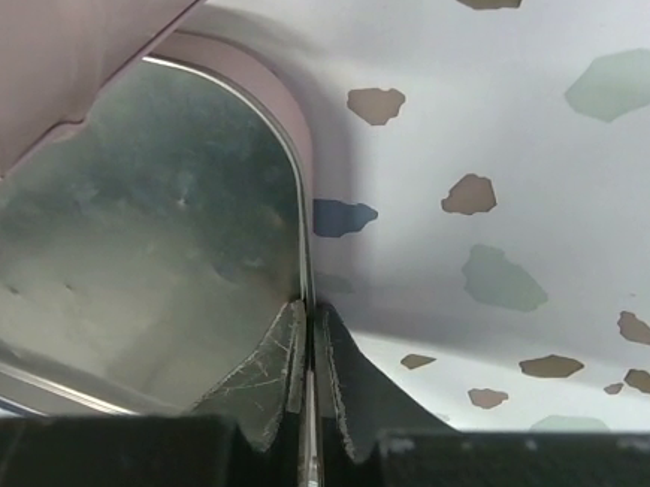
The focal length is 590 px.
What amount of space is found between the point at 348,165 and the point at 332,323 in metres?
0.035

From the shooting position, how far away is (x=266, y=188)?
12.2 cm

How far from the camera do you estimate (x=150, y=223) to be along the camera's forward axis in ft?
0.473

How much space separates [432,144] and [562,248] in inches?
1.24

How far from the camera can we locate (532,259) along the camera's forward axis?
0.371 feet

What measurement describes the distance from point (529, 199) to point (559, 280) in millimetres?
20

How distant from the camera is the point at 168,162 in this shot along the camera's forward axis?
0.126m

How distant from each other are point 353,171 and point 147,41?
2.18 inches

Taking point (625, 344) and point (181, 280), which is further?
point (181, 280)

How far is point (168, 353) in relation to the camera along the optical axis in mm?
192

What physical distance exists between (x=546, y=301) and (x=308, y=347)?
0.166 ft

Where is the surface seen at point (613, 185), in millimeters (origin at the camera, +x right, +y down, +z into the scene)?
(47, -9, 96)

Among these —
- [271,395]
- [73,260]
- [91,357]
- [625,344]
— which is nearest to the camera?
[271,395]

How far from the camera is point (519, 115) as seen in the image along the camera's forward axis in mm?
93

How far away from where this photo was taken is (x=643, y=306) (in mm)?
111

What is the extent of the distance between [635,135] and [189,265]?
10.5 centimetres

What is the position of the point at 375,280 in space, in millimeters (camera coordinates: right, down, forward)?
(11, 8, 133)

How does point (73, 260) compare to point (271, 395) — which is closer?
point (271, 395)

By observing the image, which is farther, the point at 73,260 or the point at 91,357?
the point at 91,357

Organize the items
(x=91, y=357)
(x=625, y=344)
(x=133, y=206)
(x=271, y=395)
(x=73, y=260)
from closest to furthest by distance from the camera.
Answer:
(x=271, y=395), (x=625, y=344), (x=133, y=206), (x=73, y=260), (x=91, y=357)

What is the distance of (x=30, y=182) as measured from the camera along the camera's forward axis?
0.493 feet

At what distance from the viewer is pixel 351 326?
0.488ft

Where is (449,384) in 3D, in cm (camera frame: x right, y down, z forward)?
(3.2, 3.7, 15.2)
